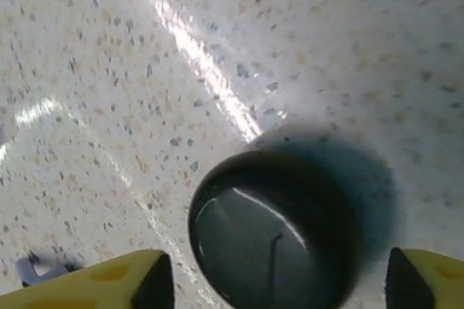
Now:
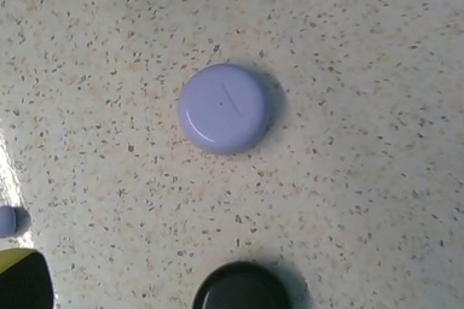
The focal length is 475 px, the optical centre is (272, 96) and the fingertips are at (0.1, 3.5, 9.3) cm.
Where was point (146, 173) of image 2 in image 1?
[91, 26]
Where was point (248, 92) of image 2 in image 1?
out of view
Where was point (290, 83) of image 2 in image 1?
out of view
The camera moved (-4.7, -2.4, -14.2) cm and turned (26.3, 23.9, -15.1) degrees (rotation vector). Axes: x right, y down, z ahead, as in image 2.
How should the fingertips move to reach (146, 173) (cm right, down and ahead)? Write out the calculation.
In image 1: (91, 26)
Lens distortion: small
Without the rotation = (91, 26) rotated by (-26.3, -23.9, 15.1) degrees = (-202, 169)
Parallax in x = -202 - 146 = -348 px
Pixels from centre = -202 - 272 = -474 px
Depth = (focal length × move right - pixels from centre × move ahead) / parallax = (475 × (-4.7) - (-474) × (-14.2)) / (-348) = (-2232.5 - 6730.8) / (-348) = -8963.3 / (-348) = 25.8 cm
Right of the camera = (x - centre x) × depth / focal length = (146 - 272) × 25.8 / 475 = -6.8 cm
Down from the camera = (y - centre y) × depth / focal length = (173 - 96) × 25.8 / 475 = 4.2 cm
From the fingertips = (right, down, depth) - fingertips = (-6.8, 4.2, 25.8) - (0.1, 3.5, 9.3) = (-6.9, 0.7, 16.5) cm
Between the fingers? no
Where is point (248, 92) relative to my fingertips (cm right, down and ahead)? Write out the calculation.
In image 1: out of view, so can't triangulate
Depth ≈ 24.9 cm
Right of the camera = (x - centre x) × depth / focal length = (248 - 272) × 24.9 / 475 = -1.3 cm
Down from the camera = (y - centre y) × depth / focal length = (92 - 96) × 24.9 / 475 = -0.2 cm
From the fingertips = (right, down, depth) - fingertips = (-1.3, -0.2, 24.9) - (0.1, 3.5, 9.3) = (-1.4, -3.7, 15.6) cm
Between the fingers? no
